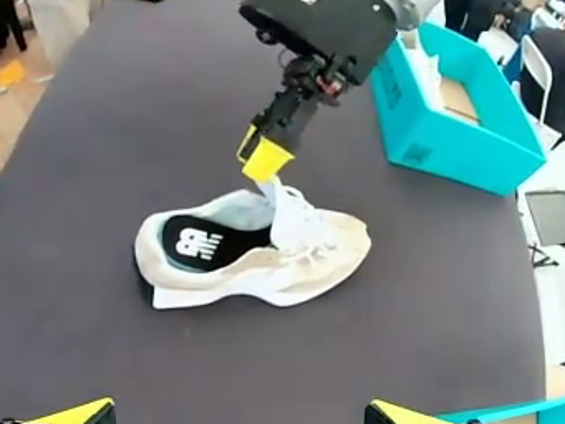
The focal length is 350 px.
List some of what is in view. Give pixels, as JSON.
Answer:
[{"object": "shoe", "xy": [244, 245]}]

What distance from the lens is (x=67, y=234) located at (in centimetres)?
41.1

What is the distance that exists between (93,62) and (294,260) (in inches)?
23.00

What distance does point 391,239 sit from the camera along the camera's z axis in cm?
51.1

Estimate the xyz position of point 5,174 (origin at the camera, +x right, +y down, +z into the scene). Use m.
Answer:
(-0.439, -0.085, 0.436)

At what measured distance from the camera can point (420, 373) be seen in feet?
1.364

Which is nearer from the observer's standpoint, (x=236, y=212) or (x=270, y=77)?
(x=236, y=212)

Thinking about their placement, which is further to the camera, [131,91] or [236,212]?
[131,91]

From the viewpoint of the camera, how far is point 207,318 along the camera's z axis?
1.299ft

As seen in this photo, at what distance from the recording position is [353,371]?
400mm

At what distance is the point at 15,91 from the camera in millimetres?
1497

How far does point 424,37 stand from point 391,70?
0.797 ft

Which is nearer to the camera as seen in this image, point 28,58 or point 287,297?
point 287,297

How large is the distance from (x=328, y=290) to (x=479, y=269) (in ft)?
0.954

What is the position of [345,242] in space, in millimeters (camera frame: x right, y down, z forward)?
(76, 35, 416)

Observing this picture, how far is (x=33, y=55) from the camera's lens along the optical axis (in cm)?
168.0

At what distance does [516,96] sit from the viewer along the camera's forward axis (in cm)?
61.1

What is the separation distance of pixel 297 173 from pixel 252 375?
301 millimetres
